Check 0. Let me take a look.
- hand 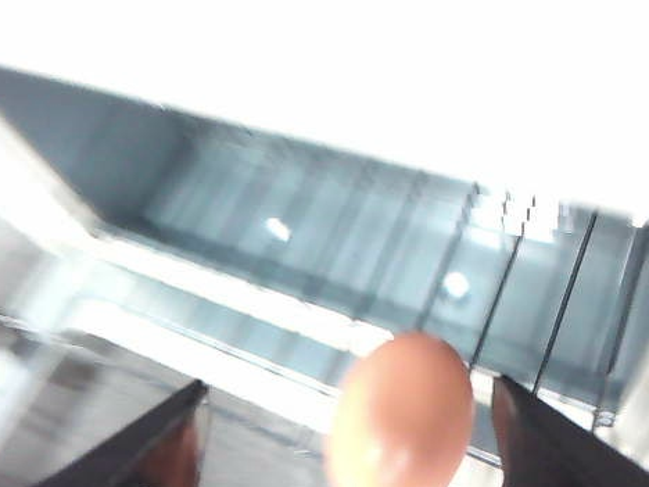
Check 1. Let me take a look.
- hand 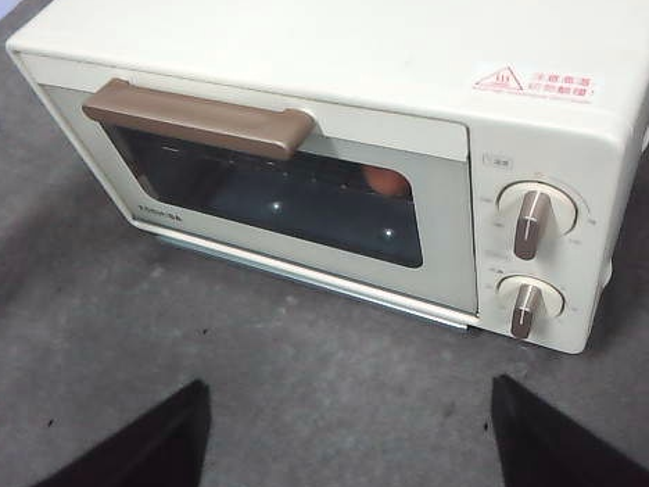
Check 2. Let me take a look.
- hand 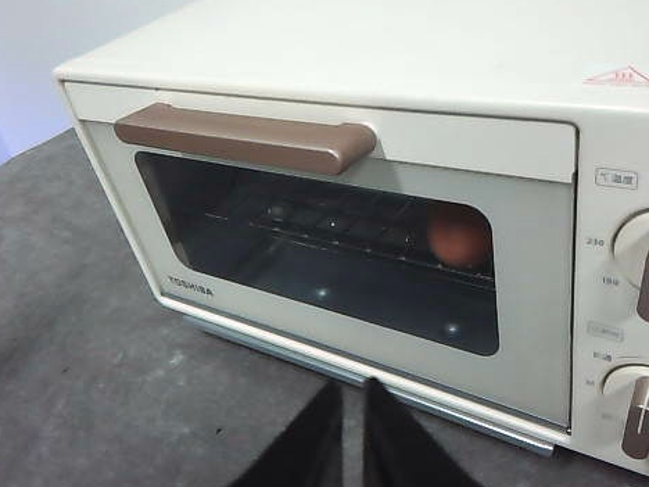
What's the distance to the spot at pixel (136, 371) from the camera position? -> Roughly 447 mm.
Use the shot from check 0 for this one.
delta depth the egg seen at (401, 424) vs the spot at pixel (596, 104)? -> Roughly 81 mm.
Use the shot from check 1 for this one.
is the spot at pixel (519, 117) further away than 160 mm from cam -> Yes.
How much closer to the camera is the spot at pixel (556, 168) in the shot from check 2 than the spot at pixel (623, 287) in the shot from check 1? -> 208 mm.
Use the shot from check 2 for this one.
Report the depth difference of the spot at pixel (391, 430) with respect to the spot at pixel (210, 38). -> Roughly -255 mm.
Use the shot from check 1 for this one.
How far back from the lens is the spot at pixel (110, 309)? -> Roughly 509 mm.
